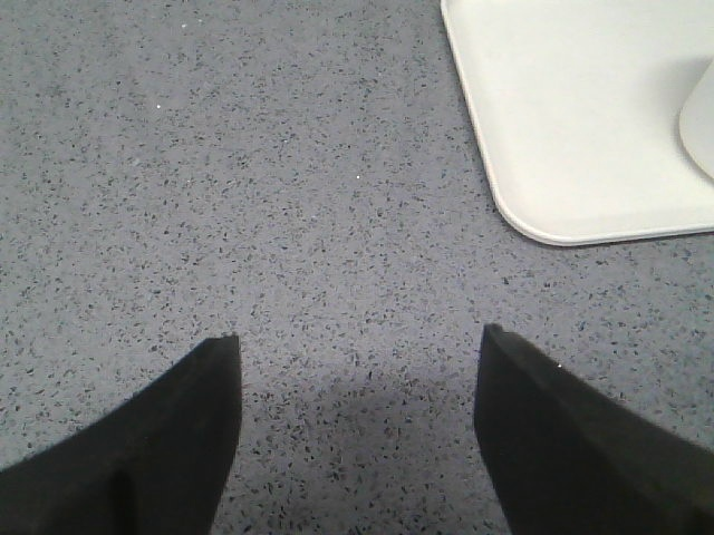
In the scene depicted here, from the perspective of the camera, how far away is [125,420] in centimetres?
7.8

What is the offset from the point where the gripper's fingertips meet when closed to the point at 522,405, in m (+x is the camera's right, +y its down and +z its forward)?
(0.028, -0.007, -0.025)

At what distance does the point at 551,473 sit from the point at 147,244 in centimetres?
25.2

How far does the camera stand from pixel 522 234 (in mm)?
293

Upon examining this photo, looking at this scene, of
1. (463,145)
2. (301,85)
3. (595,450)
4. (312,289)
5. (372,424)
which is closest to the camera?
(595,450)

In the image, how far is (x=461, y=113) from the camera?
0.334m

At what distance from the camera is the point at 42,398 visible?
0.818 ft

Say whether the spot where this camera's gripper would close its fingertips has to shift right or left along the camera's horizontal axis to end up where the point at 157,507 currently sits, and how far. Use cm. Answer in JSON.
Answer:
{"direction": "left", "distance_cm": 2.6}

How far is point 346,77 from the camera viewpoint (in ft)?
1.144

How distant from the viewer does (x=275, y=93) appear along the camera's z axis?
0.342 metres

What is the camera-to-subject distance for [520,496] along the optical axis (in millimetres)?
94

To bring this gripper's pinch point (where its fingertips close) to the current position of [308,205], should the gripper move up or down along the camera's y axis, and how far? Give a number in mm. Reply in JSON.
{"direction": "up", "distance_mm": 55}

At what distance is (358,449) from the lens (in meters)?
0.239

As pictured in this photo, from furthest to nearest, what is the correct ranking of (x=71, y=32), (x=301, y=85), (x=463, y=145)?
(x=71, y=32) > (x=301, y=85) > (x=463, y=145)

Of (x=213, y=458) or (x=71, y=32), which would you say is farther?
(x=71, y=32)

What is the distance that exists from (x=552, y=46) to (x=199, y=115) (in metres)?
0.230

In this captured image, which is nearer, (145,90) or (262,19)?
(145,90)

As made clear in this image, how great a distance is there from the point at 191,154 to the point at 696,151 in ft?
0.932

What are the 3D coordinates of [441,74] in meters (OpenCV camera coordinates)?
(0.053, -0.109, 0.350)

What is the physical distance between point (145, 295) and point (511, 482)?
0.222m

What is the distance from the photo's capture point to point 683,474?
0.062 metres

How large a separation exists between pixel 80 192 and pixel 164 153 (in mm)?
49

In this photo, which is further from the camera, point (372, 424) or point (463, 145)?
point (463, 145)

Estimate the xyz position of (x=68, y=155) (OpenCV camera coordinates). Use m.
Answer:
(-0.165, -0.051, 0.317)

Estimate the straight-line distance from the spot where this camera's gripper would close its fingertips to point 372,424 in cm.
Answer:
13.7

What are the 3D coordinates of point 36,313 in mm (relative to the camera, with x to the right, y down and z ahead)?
(-156, 33, 270)
